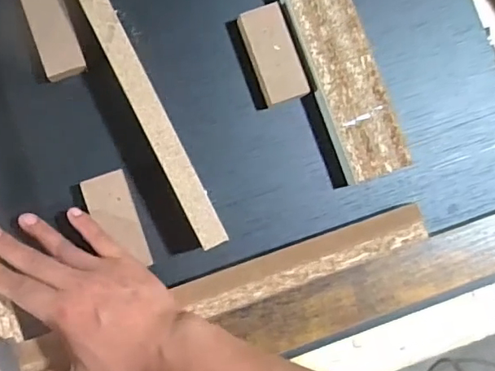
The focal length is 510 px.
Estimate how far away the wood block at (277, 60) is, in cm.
41.7
